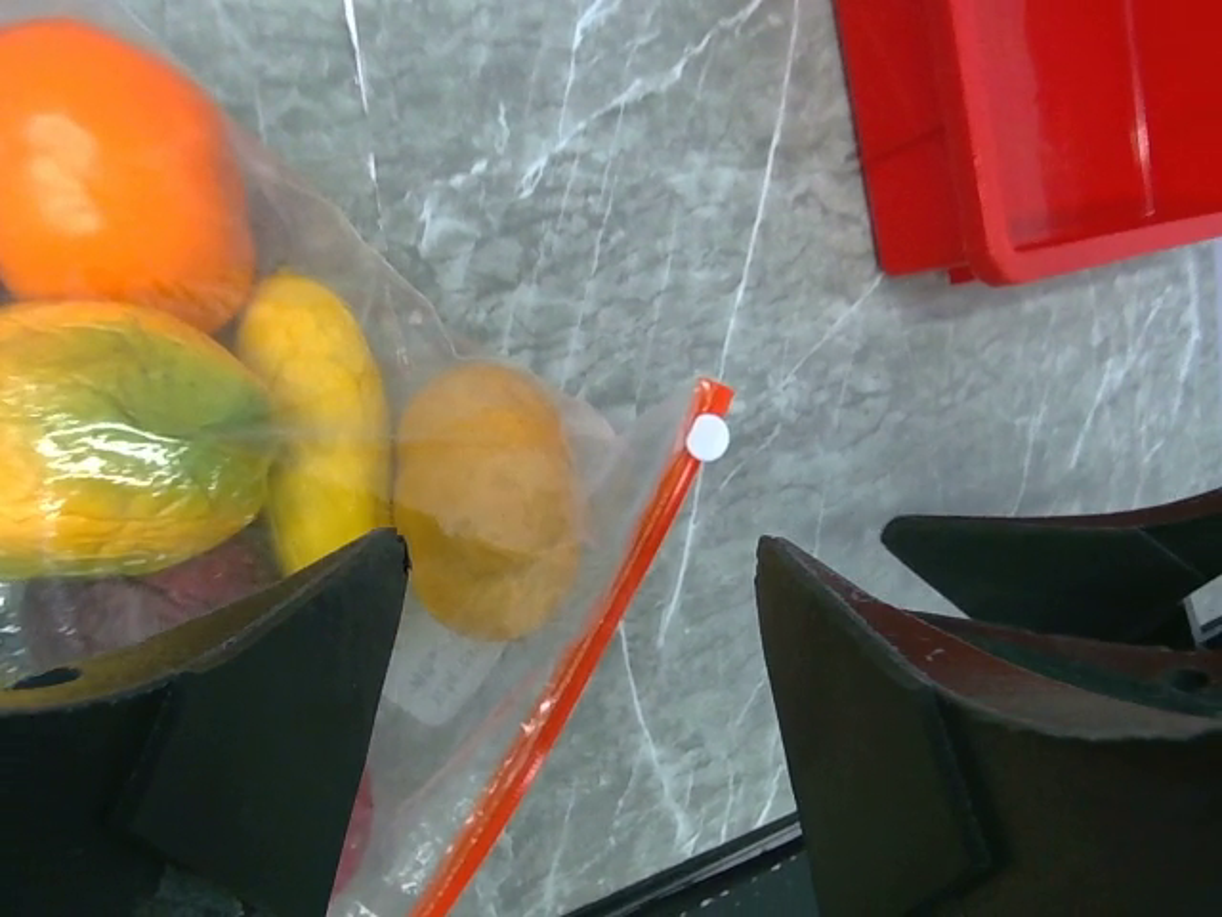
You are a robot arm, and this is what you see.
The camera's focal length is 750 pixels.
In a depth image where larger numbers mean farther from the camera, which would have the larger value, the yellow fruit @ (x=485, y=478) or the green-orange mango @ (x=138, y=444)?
the yellow fruit

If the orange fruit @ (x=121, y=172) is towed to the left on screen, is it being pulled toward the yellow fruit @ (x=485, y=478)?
no

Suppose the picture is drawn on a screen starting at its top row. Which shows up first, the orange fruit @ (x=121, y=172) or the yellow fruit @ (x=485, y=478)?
the orange fruit

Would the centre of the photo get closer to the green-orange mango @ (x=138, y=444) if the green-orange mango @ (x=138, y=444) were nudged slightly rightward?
yes

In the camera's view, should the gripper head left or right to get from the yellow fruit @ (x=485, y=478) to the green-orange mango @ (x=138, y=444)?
left

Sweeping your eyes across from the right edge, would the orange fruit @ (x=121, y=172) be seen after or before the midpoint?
after

